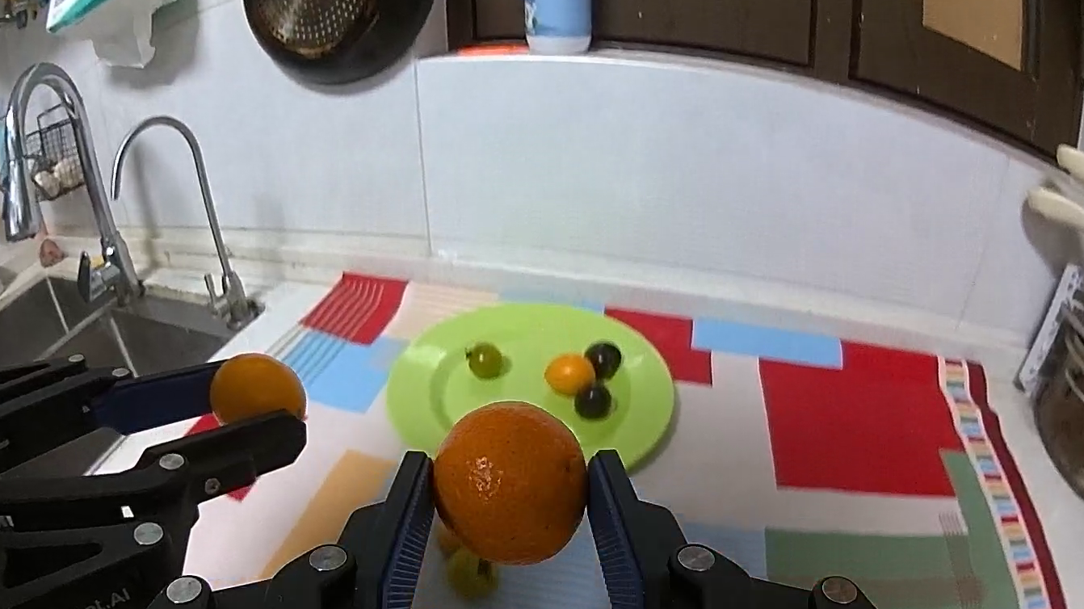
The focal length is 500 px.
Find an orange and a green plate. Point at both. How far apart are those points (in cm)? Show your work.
Orange: at (510, 483), depth ≈ 10.4 cm
Green plate: at (433, 385), depth ≈ 38.8 cm
Gap in the image plane ≈ 6.2 cm
Depth gap = 38.8 − 10.4 = 28.4 cm
Distance = √(gap in the image plane² + depth gap²) = √(6.2² + 28.4²) = 29.1 cm
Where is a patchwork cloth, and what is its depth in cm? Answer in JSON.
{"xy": [810, 458], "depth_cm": 31.6}
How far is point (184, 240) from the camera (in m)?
0.61
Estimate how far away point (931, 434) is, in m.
0.31
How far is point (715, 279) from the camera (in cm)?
44.0
